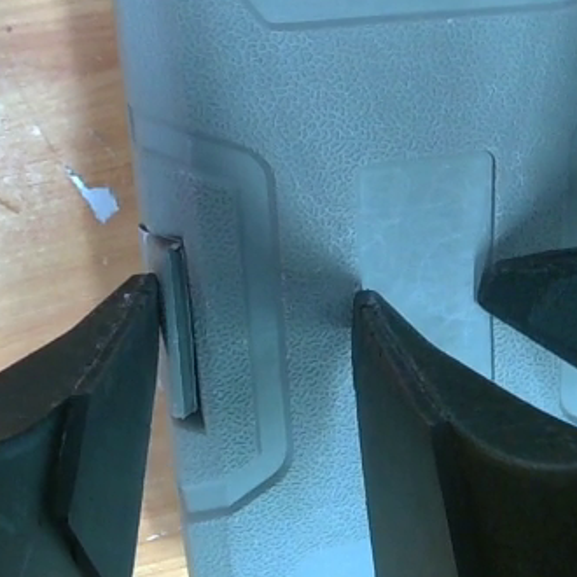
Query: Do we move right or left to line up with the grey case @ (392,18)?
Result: right
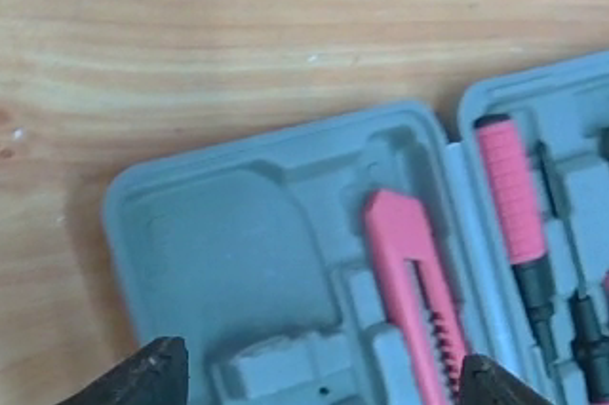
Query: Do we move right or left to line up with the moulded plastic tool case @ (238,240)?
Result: left
